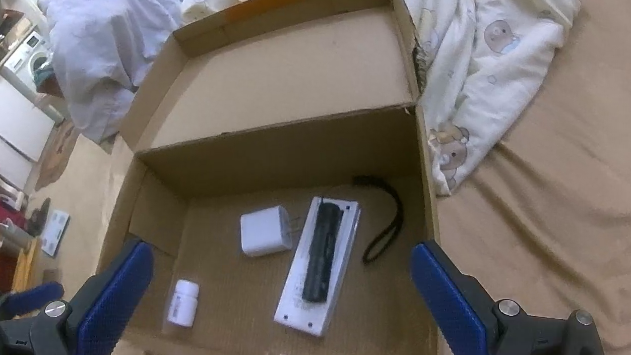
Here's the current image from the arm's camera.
Question: Rotate this picture by 180°. Which side is the white pill bottle @ (182,302) on relative to the black flashlight, left or right?
A. right B. left
Answer: A.

Question: If the column index for the white pill bottle @ (182,302) were accidentally copied from the black flashlight, would it be too large or too small, with columns numbered left to right?
A. too large B. too small
Answer: A.

